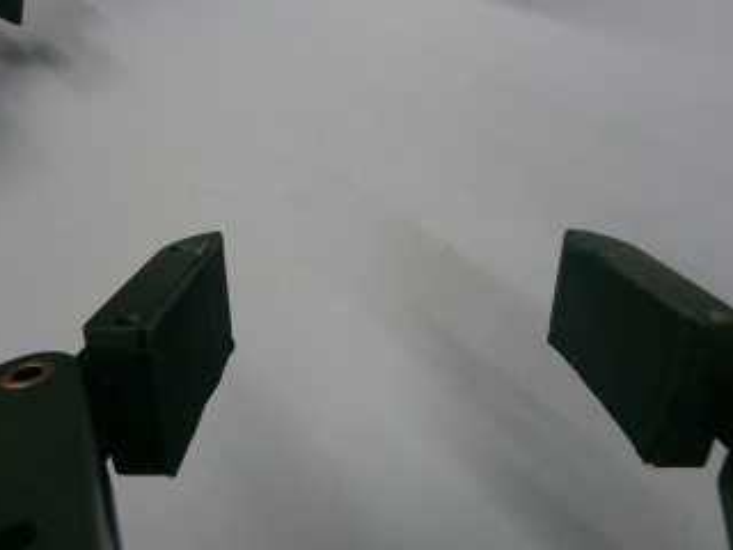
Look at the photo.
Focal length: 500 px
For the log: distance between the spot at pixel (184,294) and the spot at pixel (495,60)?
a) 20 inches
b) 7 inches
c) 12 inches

b

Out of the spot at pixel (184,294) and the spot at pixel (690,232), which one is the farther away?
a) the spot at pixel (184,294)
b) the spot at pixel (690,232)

b

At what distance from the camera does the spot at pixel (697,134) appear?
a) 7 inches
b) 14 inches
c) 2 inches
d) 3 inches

a

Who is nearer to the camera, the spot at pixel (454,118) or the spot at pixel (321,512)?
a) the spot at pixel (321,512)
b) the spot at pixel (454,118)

a

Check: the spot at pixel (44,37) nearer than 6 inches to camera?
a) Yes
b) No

b

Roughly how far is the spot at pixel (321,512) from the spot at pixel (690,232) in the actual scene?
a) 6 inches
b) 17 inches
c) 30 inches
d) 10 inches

a

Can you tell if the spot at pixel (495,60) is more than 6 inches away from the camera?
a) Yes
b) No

a

